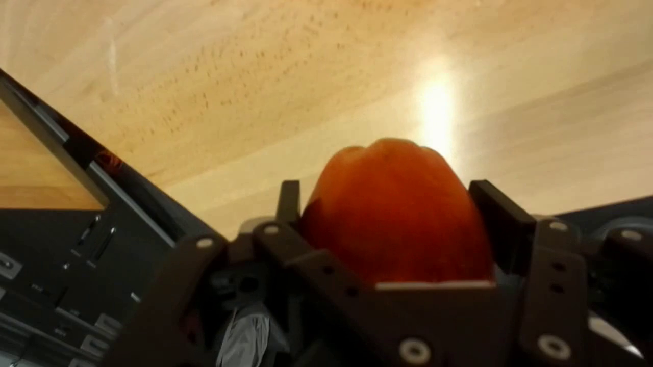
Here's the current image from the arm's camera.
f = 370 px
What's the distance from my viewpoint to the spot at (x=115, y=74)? ~26.2 cm
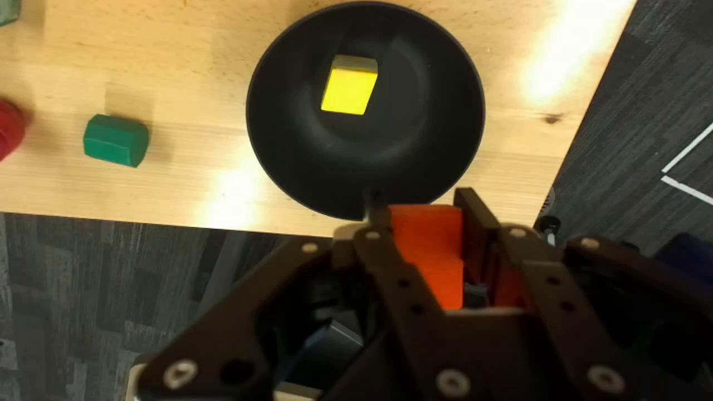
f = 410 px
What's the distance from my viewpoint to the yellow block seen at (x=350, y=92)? ~30.1 cm
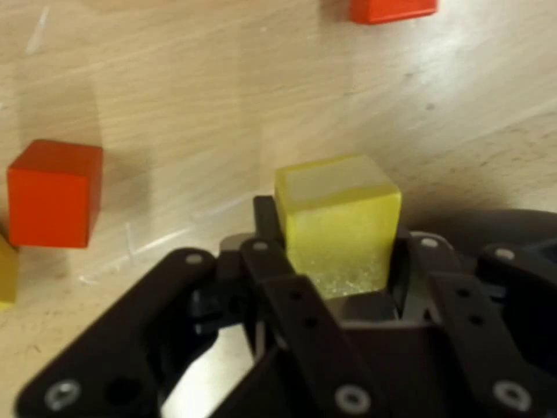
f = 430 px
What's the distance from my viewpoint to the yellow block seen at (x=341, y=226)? ~13.3 cm
